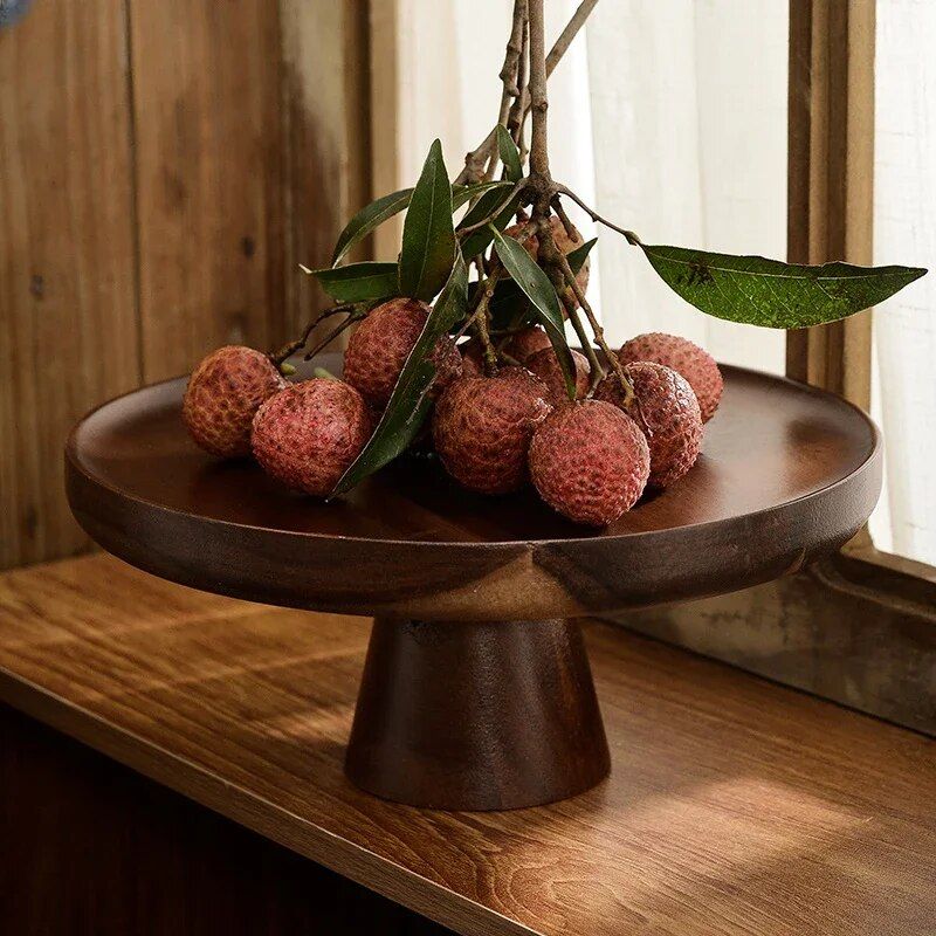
Verify: width of the glossy lychee at pixel <489, 428> > 7.3 cm? Return a boolean.
=> false
will need to grip the wooden pedestal base at pixel <476, 715>, how wide is it
Use cm. Round it.
=> 8
Could you tell me how long the lychee cluster at pixel <473, 415> is in the real world, in cm? Round it.
=> 15
What's the camera depth reading for the wooden pedestal base at pixel <476, 715>, in cm? Round it.
=> 70
